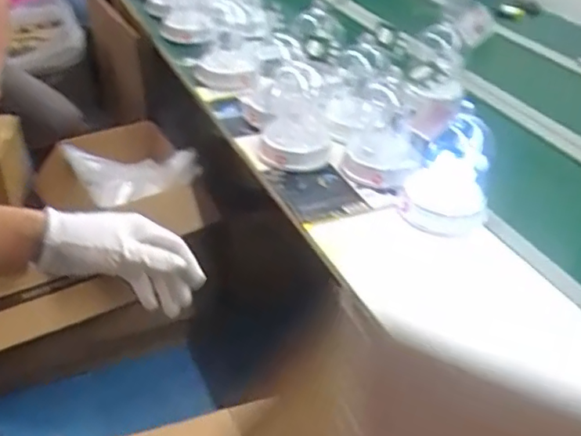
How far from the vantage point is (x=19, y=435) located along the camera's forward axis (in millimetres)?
1379

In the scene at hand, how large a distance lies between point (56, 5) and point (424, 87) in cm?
180.4

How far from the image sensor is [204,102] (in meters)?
1.37

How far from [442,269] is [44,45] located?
1.94 metres

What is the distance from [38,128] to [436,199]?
1241 mm

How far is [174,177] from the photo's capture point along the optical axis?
1493 millimetres

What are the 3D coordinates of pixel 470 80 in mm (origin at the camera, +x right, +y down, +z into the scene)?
(452, -346, 1449)

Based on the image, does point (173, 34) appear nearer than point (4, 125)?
No

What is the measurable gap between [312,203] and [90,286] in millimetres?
799

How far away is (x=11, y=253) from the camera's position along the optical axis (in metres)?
1.52

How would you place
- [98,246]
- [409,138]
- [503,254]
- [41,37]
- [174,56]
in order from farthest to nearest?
1. [41,37]
2. [174,56]
3. [409,138]
4. [503,254]
5. [98,246]

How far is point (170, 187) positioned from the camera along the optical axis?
58.63 inches

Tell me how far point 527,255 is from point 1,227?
1290 millimetres

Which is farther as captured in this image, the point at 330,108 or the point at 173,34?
the point at 173,34

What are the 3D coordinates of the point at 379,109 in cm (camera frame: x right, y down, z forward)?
(17.3, -21.1, 112.0)

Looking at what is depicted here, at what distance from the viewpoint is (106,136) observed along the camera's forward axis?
166.7 cm

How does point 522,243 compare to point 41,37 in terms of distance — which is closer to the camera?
point 522,243

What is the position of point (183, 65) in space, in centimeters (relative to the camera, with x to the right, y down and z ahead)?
(-28.8, -41.1, 155.2)

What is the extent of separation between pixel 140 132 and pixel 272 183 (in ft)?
2.48

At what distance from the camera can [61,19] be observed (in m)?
2.25

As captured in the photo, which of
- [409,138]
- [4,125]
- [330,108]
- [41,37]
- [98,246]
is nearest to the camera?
[98,246]

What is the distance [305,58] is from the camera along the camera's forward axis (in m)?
1.12

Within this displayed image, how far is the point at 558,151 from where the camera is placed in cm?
129.4
